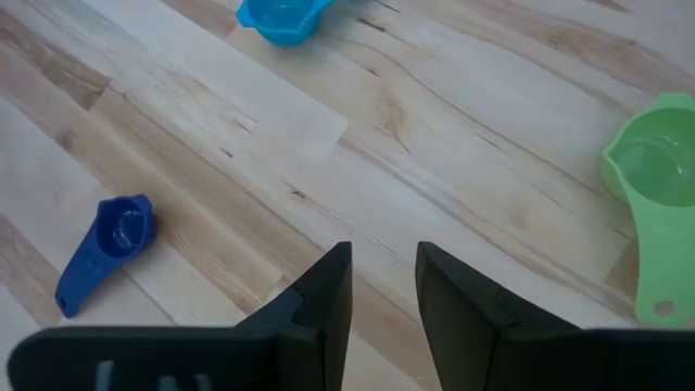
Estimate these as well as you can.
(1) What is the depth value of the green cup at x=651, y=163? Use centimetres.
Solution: The camera sees the green cup at x=651, y=163 at a depth of 23.5 centimetres.
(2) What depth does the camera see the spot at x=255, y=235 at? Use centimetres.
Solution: The spot at x=255, y=235 has a depth from the camera of 28.9 centimetres.
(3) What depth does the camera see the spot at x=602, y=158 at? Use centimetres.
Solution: The spot at x=602, y=158 appears at a camera distance of 22.3 centimetres.
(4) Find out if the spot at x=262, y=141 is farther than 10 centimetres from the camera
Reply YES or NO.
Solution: YES.
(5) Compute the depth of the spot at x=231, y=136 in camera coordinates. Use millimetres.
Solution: The spot at x=231, y=136 lies at roughly 309 millimetres from the camera.
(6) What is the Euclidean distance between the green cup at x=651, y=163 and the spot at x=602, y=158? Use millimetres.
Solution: Taking depth into account, the green cup at x=651, y=163 and the spot at x=602, y=158 are 43 millimetres apart.
